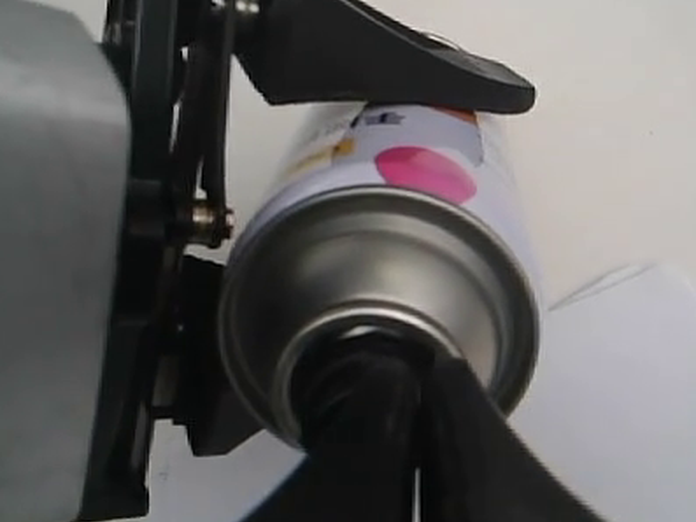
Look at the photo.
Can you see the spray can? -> yes
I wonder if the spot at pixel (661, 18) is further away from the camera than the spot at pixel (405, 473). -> yes
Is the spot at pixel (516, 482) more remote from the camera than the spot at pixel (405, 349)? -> no
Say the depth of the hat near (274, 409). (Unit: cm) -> I can't find the hat in this picture.
